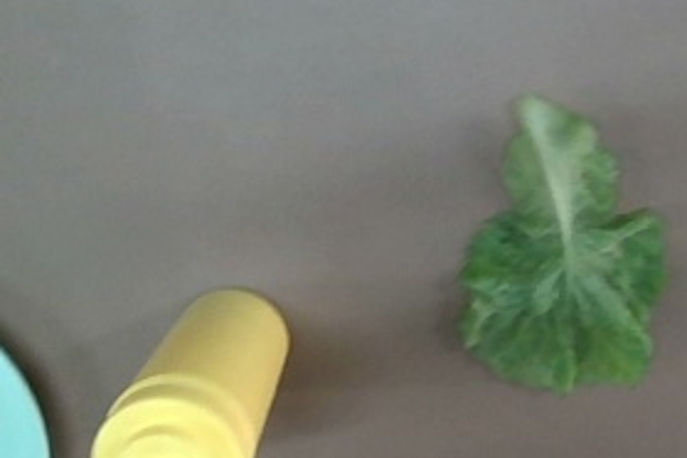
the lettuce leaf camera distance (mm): 528
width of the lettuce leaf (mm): 109
